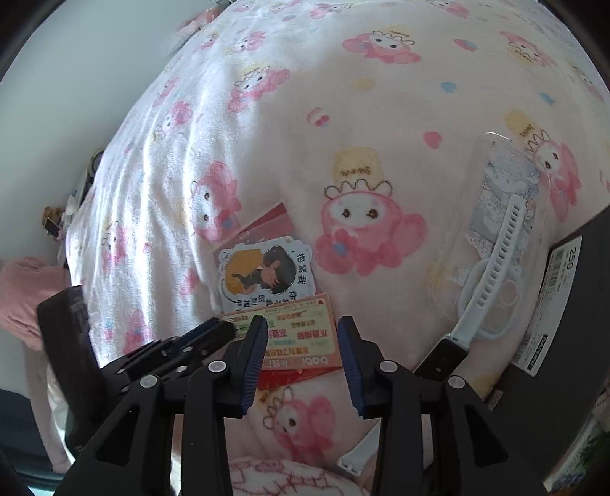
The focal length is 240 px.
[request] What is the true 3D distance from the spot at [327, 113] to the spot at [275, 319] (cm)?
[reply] 18.5cm
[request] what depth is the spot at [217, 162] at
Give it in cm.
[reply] 22.1cm
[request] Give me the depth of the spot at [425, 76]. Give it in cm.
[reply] 15.0cm
